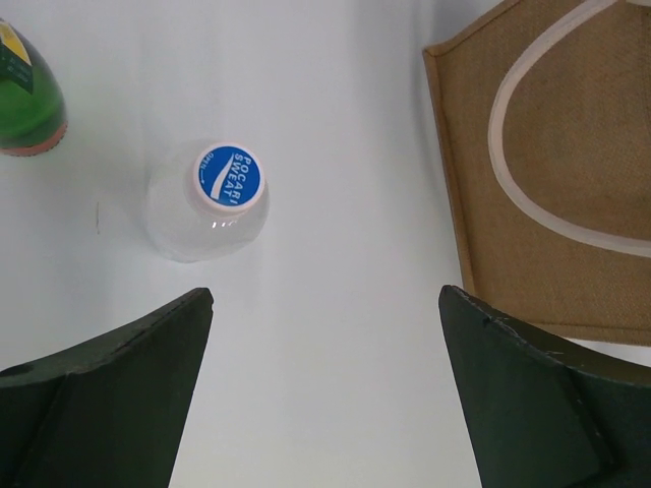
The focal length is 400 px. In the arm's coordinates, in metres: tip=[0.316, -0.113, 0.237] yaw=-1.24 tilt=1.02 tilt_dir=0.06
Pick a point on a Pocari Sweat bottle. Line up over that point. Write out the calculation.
Pocari Sweat bottle: at (206, 207)
Going straight down, the gripper lands at: (225, 287)
Offset right in the image ~ -0.040 m
Offset up in the image ~ 0.035 m
Image right, in the arm's axes = (cos(yaw), sin(yaw)) = (cos(-1.24), sin(-1.24)) = (0.325, -0.946)
Image up, in the arm's axes = (-sin(yaw), cos(yaw)) = (0.946, 0.325)
Move = offset right * image right + offset up * image up = -0.040 * (0.325, -0.946) + 0.035 * (0.946, 0.325) = (0.020, 0.049) m
Target = tip + move = (0.316, -0.113) + (0.020, 0.049) = (0.336, -0.064) m
Distance to move = sqrt(0.020**2 + 0.049**2) = 0.053 m
Lined up to begin with (within 0.02 m)? 0.053 >= 0.02, so no
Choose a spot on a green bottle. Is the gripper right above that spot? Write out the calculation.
Green bottle: at (33, 109)
Going straight down, the gripper lands at: (225, 287)
Offset right in the image ~ -0.129 m
Offset up in the image ~ 0.109 m
Image right, in the arm's axes = (cos(yaw), sin(yaw)) = (cos(-1.24), sin(-1.24)) = (0.325, -0.946)
Image up, in the arm's axes = (-sin(yaw), cos(yaw)) = (0.946, 0.325)
Move = offset right * image right + offset up * image up = -0.129 * (0.325, -0.946) + 0.109 * (0.946, 0.325) = (0.061, 0.157) m
Target = tip + move = (0.316, -0.113) + (0.061, 0.157) = (0.377, 0.044) m
Distance to move = sqrt(0.061**2 + 0.157**2) = 0.168 m
Lined up (within 0.02 m)? 0.168 >= 0.02, so no
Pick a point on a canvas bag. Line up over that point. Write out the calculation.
Canvas bag: at (577, 119)
Going straight down, the gripper lands at: (225, 287)
Offset right in the image ~ 0.235 m
Offset up in the image ~ 0.128 m
Image right, in the arm's axes = (cos(yaw), sin(yaw)) = (cos(-1.24), sin(-1.24)) = (0.325, -0.946)
Image up, in the arm's axes = (-sin(yaw), cos(yaw)) = (0.946, 0.325)
Move = offset right * image right + offset up * image up = 0.235 * (0.325, -0.946) + 0.128 * (0.946, 0.325) = (0.197, -0.181) m
Target = tip + move = (0.316, -0.113) + (0.197, -0.181) = (0.513, -0.294) m
Distance to move = sqrt(0.197**2 + (-0.181)**2) = 0.268 m
Lined up to begin with (within 0.02 m)? 0.268 >= 0.02, so no
